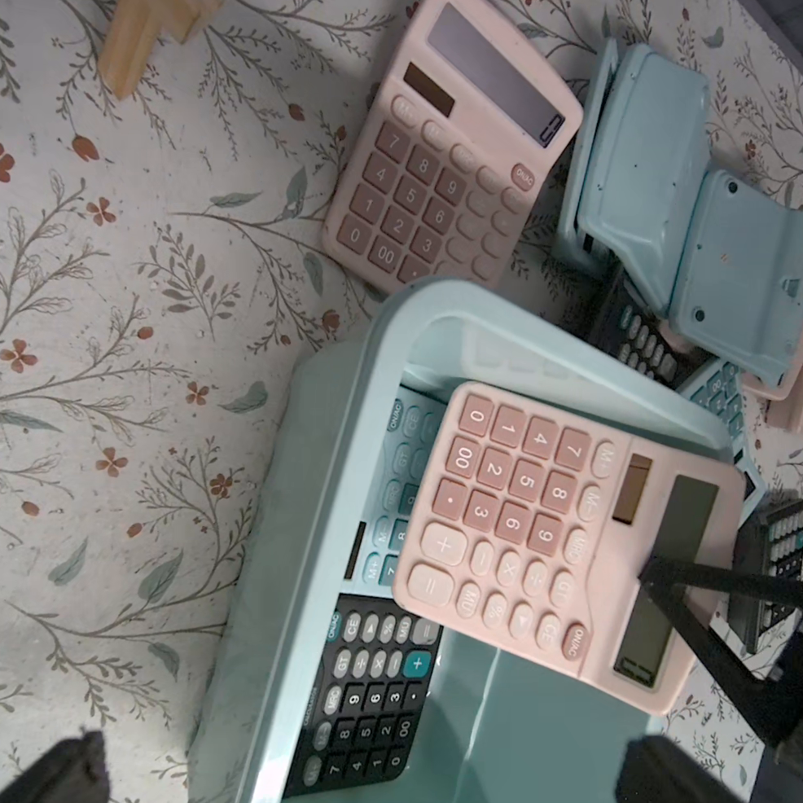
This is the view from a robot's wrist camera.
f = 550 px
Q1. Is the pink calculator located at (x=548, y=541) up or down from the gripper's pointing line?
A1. down

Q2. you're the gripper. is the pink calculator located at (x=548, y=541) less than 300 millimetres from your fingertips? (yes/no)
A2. yes

